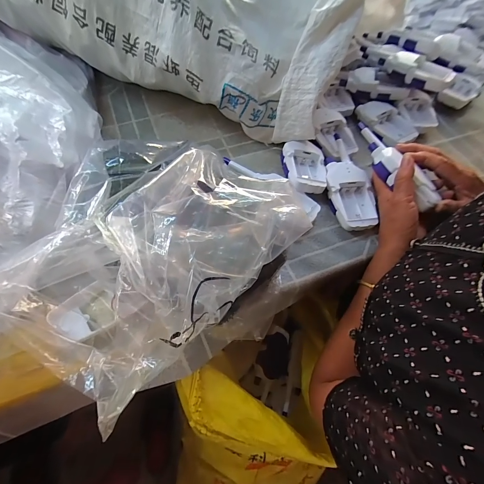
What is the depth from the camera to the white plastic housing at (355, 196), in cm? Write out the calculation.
Opposite edges: (343, 161), (360, 230)
Real size across the view ≈ 10.6 cm
Size in the image = √((360 − 343)² + (230 − 161)²) = 71 px
Focal length ≈ 270 px
Distance = focal length × real size ÷ size in the image = 270 × 10.6 ÷ 71 = 40.3 cm
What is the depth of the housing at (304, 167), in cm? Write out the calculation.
Opposite edges: (305, 140), (305, 193)
Real size across the view ≈ 8.2 cm
Size in the image = 193 − 140 = 53 px
Distance = focal length × real size ÷ size in the image = 270 × 8.2 ÷ 53 = 41.8 cm
